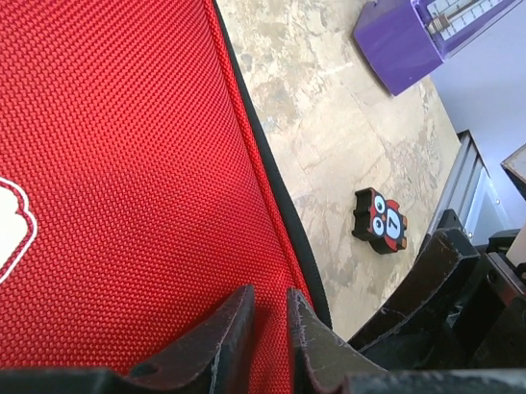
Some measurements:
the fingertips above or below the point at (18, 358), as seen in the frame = above
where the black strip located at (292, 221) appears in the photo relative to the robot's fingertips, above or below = above
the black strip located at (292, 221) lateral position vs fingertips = right: 1.0 cm
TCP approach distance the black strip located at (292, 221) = 3.5 cm
